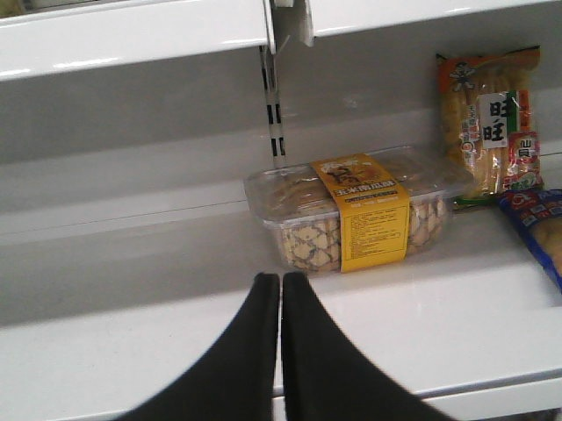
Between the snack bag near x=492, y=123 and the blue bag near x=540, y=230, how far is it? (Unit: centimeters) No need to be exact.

The vector from the blue bag near x=540, y=230 to the snack bag near x=492, y=123 has a length of 16 centimetres.

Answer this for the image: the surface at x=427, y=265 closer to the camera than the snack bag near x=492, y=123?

yes

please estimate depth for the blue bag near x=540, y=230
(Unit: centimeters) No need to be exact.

From the lens, the blue bag near x=540, y=230 is about 48 centimetres away.

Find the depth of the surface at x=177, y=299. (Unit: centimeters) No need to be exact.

The distance between the lens and the surface at x=177, y=299 is 49 centimetres.

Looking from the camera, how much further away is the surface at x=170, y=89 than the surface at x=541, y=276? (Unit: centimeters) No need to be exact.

The surface at x=170, y=89 sits deeper in the scene than the surface at x=541, y=276, by 16 centimetres.

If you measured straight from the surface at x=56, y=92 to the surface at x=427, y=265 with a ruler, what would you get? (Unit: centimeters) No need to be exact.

A straight line from the surface at x=56, y=92 to the surface at x=427, y=265 would be 52 centimetres long.

